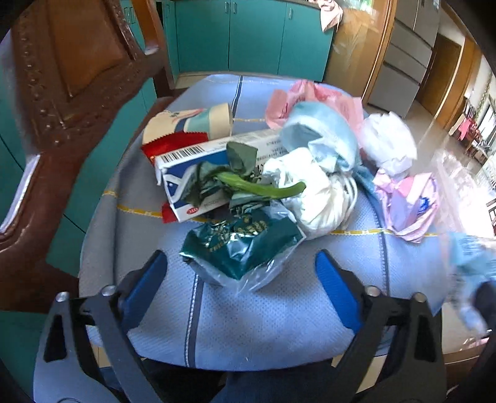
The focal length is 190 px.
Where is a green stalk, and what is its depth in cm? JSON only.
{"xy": [260, 188], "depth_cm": 11.6}
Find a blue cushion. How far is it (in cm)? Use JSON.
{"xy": [248, 316], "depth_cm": 11.6}
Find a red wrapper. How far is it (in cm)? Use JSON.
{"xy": [174, 144], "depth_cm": 15.6}
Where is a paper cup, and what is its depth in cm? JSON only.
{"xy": [192, 124], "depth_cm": 16.6}
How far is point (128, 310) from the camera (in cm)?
5.8
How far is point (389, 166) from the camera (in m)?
0.147
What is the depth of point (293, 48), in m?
1.148
